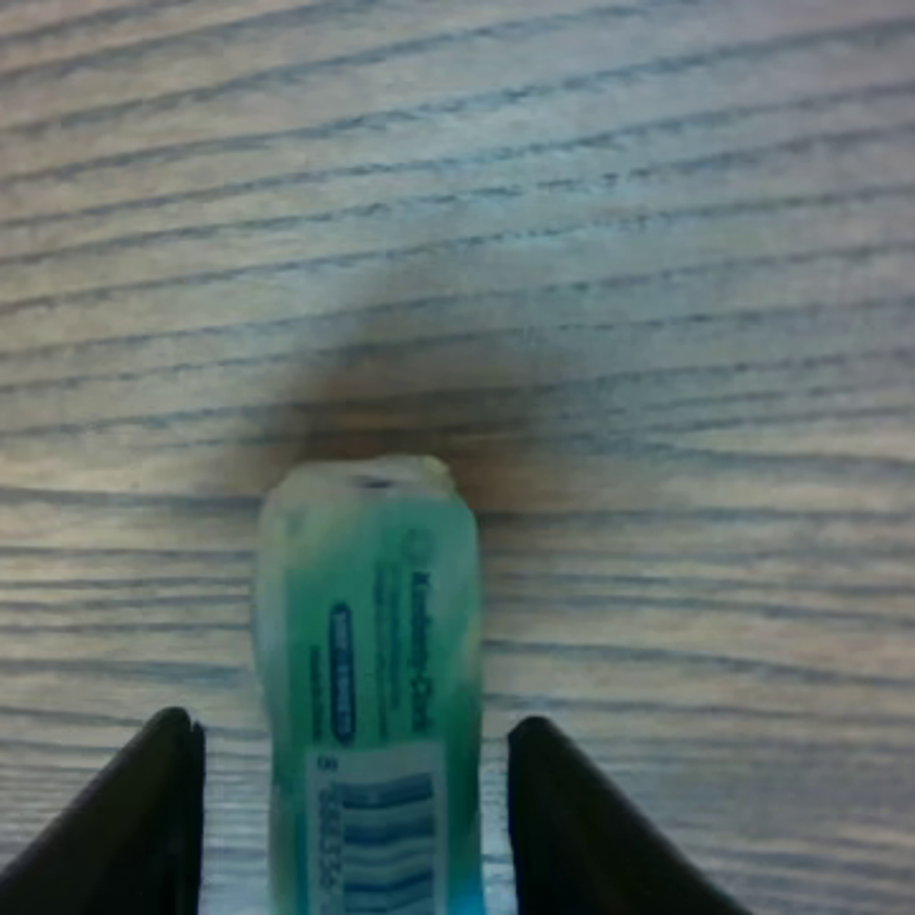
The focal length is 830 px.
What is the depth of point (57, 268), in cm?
14.3
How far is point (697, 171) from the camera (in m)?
0.133
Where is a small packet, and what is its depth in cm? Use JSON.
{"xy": [367, 550], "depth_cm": 7.9}
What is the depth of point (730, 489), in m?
0.136
